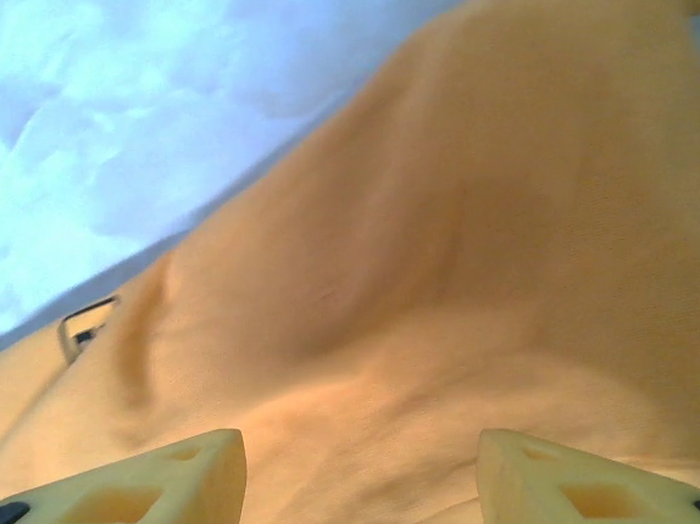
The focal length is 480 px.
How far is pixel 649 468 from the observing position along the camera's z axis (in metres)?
0.112

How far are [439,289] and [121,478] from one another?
0.083m

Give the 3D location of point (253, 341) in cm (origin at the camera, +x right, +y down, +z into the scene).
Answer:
(-2.6, 2.2, 13.1)

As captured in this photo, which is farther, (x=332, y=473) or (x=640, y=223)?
(x=332, y=473)

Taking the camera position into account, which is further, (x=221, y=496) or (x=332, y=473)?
(x=332, y=473)

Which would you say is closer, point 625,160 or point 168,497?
point 168,497

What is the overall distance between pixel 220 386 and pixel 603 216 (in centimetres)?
10.9

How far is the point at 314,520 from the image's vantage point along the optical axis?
0.445ft

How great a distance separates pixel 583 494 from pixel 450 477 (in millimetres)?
60

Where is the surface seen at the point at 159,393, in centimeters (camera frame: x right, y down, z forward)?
(-5.4, 3.7, 13.4)

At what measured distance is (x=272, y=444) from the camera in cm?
13.5

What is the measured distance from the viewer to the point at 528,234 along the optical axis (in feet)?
0.396

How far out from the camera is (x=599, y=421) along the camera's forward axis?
4.54 inches

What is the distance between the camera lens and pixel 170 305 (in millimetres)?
135

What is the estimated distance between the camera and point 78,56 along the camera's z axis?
17.0 cm

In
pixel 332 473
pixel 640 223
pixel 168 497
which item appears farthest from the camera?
pixel 332 473

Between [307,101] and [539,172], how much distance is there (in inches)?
2.70

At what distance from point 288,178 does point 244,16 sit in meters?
0.057

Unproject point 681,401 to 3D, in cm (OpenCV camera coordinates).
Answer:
(7.8, 3.3, 10.9)

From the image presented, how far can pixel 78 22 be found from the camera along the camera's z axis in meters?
0.169

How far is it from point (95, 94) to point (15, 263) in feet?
0.241

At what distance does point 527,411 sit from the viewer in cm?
12.1

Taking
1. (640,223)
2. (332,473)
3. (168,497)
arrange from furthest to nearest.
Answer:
(332,473) → (640,223) → (168,497)
